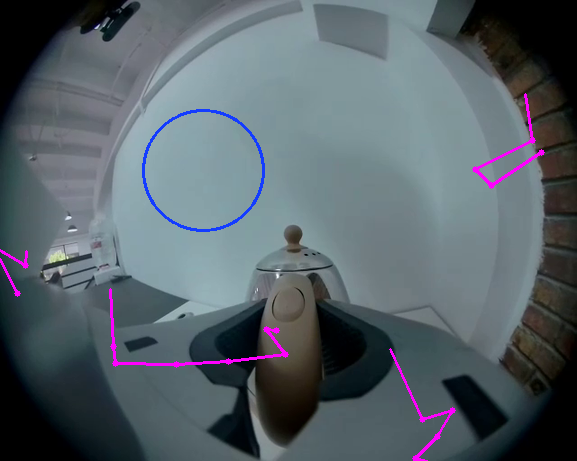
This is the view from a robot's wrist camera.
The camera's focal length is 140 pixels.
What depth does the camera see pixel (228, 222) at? Pixel (228, 222) has a depth from the camera of 0.332 m.
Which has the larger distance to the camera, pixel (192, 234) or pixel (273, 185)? In terms of distance to the camera, between pixel (192, 234) and pixel (273, 185) the larger belongs to pixel (192, 234).
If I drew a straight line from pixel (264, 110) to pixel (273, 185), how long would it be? Taking depth into account, pixel (264, 110) and pixel (273, 185) are 0.213 m apart.
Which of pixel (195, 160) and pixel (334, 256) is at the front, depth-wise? Measured from the camera, the closer of pixel (195, 160) and pixel (334, 256) is pixel (334, 256).
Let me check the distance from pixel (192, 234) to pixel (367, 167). The 3D distance between pixel (192, 234) and pixel (367, 167) comes to 0.505 m.
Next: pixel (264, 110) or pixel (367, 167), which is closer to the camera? In the comparison between pixel (264, 110) and pixel (367, 167), the closer to the camera is pixel (367, 167).
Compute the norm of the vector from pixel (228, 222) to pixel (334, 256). The real-world distance between pixel (228, 222) and pixel (334, 256) is approximately 0.269 m.
